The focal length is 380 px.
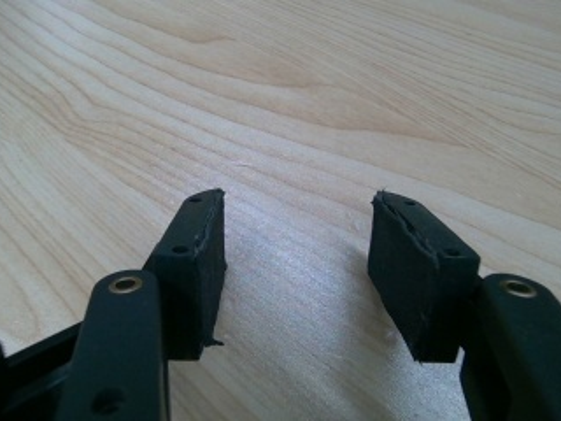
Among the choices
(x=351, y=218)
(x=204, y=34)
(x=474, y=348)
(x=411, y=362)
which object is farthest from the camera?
(x=204, y=34)

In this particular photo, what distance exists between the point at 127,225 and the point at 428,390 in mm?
94

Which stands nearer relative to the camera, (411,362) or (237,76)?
(411,362)

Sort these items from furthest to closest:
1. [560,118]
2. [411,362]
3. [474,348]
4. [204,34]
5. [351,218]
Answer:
[204,34] > [560,118] > [351,218] > [411,362] > [474,348]

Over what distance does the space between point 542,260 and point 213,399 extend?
100 millimetres

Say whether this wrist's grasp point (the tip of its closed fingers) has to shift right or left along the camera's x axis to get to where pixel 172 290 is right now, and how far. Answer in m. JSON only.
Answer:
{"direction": "left", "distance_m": 0.025}

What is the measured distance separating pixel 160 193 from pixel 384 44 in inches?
4.76

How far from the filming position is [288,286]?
106 millimetres

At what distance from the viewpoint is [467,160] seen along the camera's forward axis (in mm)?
135

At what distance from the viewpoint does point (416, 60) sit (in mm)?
166

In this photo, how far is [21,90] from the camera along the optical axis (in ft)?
0.483

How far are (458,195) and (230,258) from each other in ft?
0.251

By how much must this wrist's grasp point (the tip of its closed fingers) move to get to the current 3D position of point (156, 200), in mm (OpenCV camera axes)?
(-44, -10, 7)

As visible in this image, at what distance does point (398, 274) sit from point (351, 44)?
126mm

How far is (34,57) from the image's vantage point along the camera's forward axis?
15.9cm

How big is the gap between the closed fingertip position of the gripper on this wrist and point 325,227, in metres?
0.010

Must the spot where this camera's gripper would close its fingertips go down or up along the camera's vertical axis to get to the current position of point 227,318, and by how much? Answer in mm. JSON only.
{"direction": "down", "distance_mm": 22}

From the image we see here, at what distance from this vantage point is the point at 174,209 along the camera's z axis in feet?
0.389

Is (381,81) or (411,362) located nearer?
(411,362)

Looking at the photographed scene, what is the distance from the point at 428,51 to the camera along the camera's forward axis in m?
0.170

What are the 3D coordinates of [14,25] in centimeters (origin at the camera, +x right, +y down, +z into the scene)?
(-12.4, -8.6, 17.2)

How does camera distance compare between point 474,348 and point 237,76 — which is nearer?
point 474,348

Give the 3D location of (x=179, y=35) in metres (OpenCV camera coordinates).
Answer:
(-0.046, -0.079, 0.171)

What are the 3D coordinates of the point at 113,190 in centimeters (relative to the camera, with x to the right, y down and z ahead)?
(-5.4, -0.7, 12.2)

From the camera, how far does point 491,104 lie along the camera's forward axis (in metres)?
0.152

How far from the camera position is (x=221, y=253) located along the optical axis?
0.098 metres
